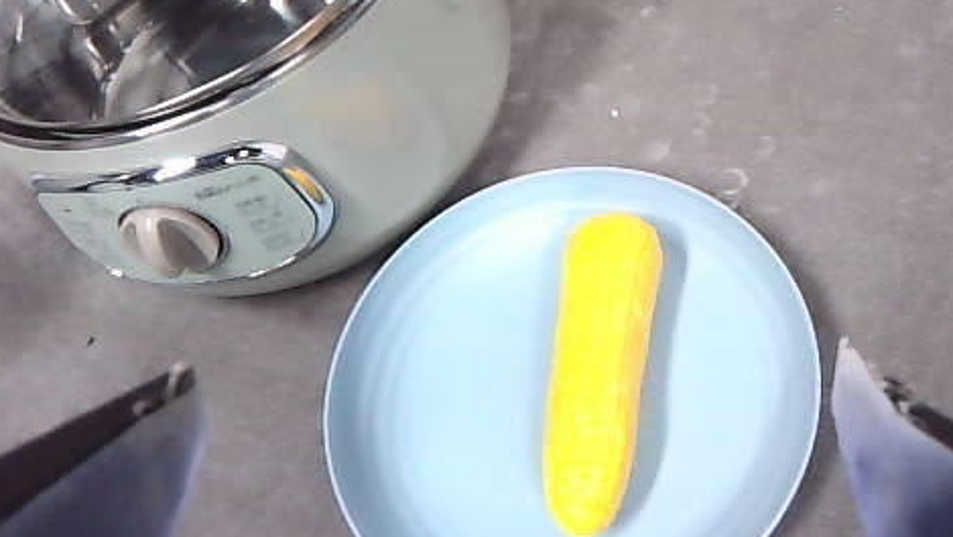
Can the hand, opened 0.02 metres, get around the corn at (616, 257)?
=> no
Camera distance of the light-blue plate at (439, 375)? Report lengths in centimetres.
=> 40 centimetres
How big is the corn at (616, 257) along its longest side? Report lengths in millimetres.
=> 130 millimetres
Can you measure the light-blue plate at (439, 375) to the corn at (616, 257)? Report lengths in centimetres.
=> 9 centimetres
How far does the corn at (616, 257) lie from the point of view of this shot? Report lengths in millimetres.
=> 375 millimetres
